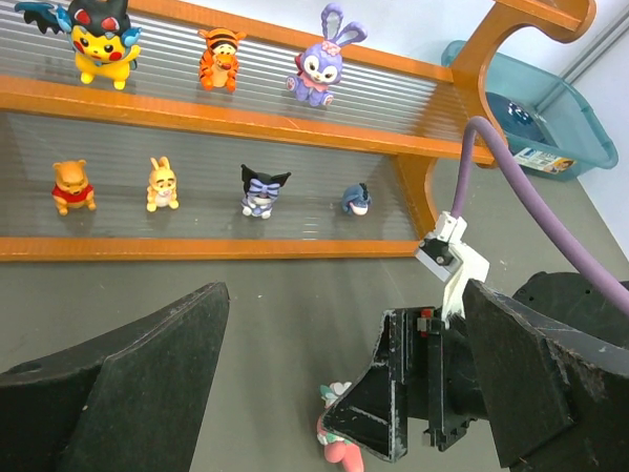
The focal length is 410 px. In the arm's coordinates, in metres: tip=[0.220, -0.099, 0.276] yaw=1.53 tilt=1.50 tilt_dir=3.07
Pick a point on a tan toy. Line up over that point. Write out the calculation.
Tan toy: at (162, 190)
Where the gripper would land: (222, 428)
Gap right in the image ≈ -0.099 m
Gap up in the image ≈ 0.192 m
Image right, in the arm's axes = (cos(yaw), sin(yaw)) = (cos(1.53), sin(1.53)) = (0.041, 0.999)
Image up, in the arm's axes = (-sin(yaw), cos(yaw)) = (-0.999, 0.041)
Move = gap right × image right + gap up × image up = -0.099 × (0.041, 0.999) + 0.192 × (-0.999, 0.041) = (-0.196, -0.091) m
Goal = tip + move = (0.220, -0.099) + (-0.196, -0.091) = (0.024, -0.190) m
Distance to move = √((-0.196)² + (-0.091)²) = 0.216 m
Lined up before moving (within 0.02 m)? 0.216 ≥ 0.02, so no
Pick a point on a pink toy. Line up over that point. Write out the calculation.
Pink toy: at (339, 450)
Where the gripper would land: (222, 428)
Gap right in the image ≈ 0.096 m
Gap up in the image ≈ -0.015 m
Image right, in the arm's axes = (cos(yaw), sin(yaw)) = (cos(1.53), sin(1.53)) = (0.041, 0.999)
Image up, in the arm's axes = (-sin(yaw), cos(yaw)) = (-0.999, 0.041)
Move = gap right × image right + gap up × image up = 0.096 × (0.041, 0.999) + (-0.015) × (-0.999, 0.041) = (0.019, 0.095) m
Goal = tip + move = (0.220, -0.099) + (0.019, 0.095) = (0.239, -0.004) m
Distance to move = √(0.019² + 0.095²) = 0.097 m
Lined up before moving (within 0.02 m)? 0.097 ≥ 0.02, so no
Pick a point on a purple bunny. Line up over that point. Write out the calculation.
Purple bunny: at (320, 63)
Where the gripper would land: (222, 428)
Gap right in the image ≈ 0.003 m
Gap up in the image ≈ 0.240 m
Image right, in the arm's axes = (cos(yaw), sin(yaw)) = (cos(1.53), sin(1.53)) = (0.041, 0.999)
Image up, in the arm's axes = (-sin(yaw), cos(yaw)) = (-0.999, 0.041)
Move = gap right × image right + gap up × image up = 0.003 × (0.041, 0.999) + 0.240 × (-0.999, 0.041) = (-0.240, 0.013) m
Goal = tip + move = (0.220, -0.099) + (-0.240, 0.013) = (-0.020, -0.086) m
Distance to move = √((-0.240)² + 0.013²) = 0.240 m
Lined up before moving (within 0.02 m)? 0.240 ≥ 0.02, so no
